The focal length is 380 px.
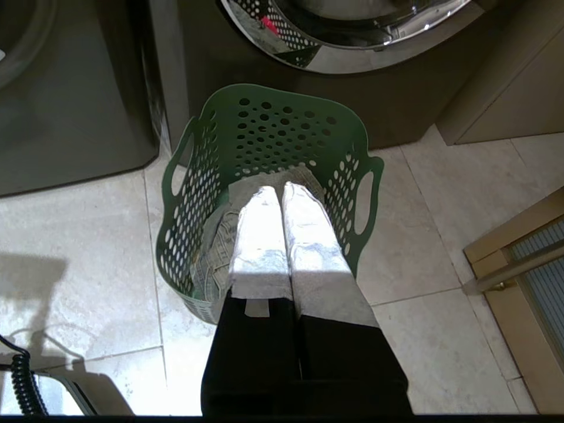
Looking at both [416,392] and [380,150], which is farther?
[380,150]

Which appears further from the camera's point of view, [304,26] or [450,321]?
[450,321]

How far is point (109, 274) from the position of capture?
782 mm

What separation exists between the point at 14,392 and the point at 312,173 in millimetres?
594

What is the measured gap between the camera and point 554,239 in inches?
29.00

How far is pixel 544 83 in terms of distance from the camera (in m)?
0.92

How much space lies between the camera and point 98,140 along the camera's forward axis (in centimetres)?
75.9

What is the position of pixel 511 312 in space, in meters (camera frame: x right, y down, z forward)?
(0.477, 0.211, 0.844)

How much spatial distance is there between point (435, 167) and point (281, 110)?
21.25 inches

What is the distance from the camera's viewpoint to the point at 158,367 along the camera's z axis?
2.343ft

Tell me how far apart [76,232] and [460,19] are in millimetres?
858

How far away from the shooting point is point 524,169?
108.2 cm

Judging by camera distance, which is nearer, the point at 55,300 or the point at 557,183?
the point at 55,300

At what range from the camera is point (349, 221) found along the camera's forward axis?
617 millimetres

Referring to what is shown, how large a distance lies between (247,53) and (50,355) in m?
0.67

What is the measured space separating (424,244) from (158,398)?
26.46 inches

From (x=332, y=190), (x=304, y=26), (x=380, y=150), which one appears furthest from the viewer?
(x=380, y=150)

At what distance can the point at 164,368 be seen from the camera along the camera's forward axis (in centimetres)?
71.5

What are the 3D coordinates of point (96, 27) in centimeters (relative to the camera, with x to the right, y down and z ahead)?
(-28.3, -28.0, 55.9)

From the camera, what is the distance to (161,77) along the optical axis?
0.69 m

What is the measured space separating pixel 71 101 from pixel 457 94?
883 millimetres

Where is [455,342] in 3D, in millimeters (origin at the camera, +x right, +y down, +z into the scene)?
(366, 278, 849)

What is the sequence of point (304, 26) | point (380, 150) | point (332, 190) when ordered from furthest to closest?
1. point (380, 150)
2. point (332, 190)
3. point (304, 26)
